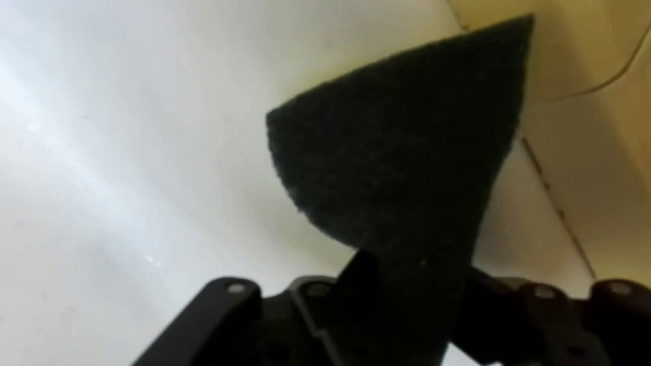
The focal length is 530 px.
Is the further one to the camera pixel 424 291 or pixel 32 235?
pixel 32 235

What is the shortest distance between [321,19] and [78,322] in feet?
0.538

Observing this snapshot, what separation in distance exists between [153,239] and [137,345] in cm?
4.9

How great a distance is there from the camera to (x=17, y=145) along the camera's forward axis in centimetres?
21.3

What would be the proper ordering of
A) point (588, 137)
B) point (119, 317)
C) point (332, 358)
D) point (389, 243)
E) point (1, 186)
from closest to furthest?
point (332, 358)
point (389, 243)
point (588, 137)
point (1, 186)
point (119, 317)

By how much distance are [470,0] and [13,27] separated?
18.2 cm

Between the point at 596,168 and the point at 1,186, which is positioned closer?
the point at 596,168

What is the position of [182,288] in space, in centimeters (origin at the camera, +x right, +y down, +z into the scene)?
(-6.8, 5.0, 24.6)

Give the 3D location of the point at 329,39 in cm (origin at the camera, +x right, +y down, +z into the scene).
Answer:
(0.1, -4.2, 15.8)

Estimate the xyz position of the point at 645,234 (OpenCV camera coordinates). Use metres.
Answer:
(0.094, 0.016, 0.162)

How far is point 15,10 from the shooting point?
0.713 feet

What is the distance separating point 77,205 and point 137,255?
0.035 metres

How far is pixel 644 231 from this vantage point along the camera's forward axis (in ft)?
0.530

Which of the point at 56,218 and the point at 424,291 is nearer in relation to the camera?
the point at 424,291

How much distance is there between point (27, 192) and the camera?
0.213m

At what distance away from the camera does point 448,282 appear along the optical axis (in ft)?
0.403

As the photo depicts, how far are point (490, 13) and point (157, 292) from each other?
0.182 meters

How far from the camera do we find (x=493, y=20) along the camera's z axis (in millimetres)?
145

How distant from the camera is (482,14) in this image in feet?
0.475

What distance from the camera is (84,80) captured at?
0.733 ft

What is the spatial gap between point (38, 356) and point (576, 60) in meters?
0.221

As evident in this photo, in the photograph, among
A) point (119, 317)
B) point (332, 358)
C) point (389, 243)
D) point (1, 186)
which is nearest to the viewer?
point (332, 358)

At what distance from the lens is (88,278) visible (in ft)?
0.738
